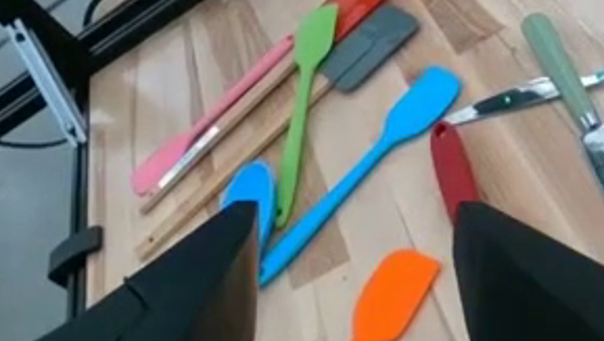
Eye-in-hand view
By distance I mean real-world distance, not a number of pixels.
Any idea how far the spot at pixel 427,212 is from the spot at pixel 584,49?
Roughly 153 mm.
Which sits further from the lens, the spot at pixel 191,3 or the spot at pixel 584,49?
The spot at pixel 191,3.
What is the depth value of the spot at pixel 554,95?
Roughly 439 mm.
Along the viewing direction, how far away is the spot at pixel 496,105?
Roughly 460 mm.
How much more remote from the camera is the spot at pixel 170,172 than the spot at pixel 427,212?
Roughly 153 mm.
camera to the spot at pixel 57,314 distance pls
Roughly 589 mm.
